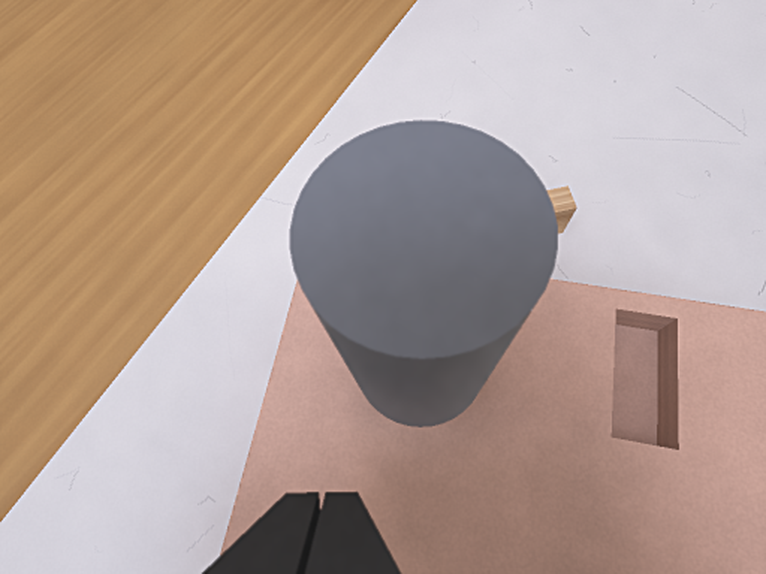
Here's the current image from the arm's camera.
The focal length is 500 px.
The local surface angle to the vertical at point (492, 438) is 90°.
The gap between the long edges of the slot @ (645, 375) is 1.5 cm.
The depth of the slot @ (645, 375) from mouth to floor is 1.1 cm.
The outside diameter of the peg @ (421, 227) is 3.2 cm.
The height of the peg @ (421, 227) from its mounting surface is 6.8 cm.
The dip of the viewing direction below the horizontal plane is 68°.
